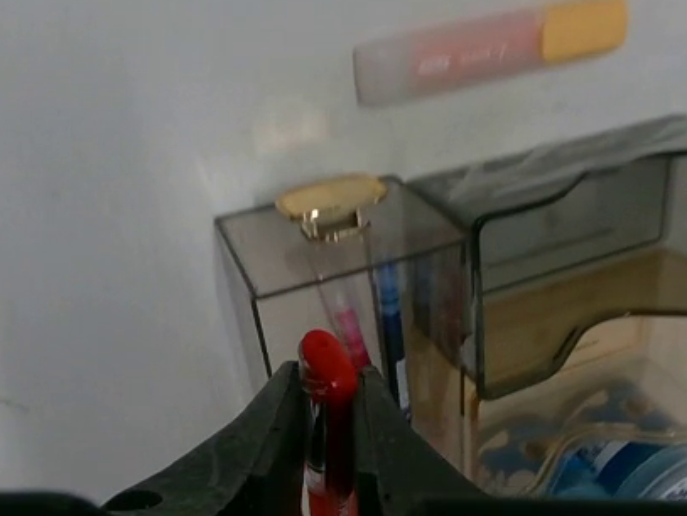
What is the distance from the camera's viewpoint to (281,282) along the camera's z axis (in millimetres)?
213

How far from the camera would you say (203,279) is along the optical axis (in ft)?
0.892

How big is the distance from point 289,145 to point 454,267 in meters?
0.079

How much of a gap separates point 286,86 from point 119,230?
0.082m

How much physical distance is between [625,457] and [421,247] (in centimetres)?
20.9

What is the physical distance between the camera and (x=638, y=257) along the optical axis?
0.348 m

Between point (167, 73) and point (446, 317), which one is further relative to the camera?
point (446, 317)

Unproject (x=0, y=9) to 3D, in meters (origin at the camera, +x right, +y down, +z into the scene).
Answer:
(-0.105, -0.076, 0.208)

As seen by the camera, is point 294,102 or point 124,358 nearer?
point 294,102

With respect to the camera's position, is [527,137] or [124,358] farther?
[527,137]

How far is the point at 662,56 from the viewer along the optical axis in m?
0.306

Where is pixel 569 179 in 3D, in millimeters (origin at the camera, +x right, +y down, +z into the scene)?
(87, -30, 255)

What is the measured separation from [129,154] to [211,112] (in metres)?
0.033

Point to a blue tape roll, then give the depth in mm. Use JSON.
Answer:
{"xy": [637, 474], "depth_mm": 341}

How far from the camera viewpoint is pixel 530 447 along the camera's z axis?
0.346 metres

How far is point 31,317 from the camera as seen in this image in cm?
25.3

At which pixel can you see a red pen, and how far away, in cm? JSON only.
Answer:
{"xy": [331, 402], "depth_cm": 12.3}

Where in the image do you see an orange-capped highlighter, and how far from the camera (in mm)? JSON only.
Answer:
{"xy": [493, 41], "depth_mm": 259}

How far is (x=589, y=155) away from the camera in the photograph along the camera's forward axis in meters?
0.278

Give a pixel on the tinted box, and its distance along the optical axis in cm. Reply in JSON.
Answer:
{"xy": [611, 233], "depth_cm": 33.9}

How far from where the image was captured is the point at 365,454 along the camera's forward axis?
92mm
